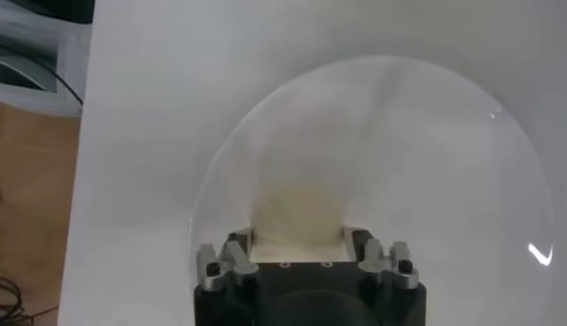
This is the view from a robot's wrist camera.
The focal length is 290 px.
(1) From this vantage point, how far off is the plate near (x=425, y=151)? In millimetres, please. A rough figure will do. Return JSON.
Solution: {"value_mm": 253}
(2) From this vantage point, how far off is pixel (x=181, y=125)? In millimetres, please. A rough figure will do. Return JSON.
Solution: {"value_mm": 231}
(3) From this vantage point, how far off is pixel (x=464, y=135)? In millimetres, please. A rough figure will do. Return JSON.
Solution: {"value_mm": 251}
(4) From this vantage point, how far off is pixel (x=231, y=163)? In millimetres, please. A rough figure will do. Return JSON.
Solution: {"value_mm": 218}
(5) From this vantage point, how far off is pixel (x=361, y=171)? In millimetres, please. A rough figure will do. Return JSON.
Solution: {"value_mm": 248}
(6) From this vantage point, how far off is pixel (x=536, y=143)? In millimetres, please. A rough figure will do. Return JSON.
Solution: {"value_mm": 276}
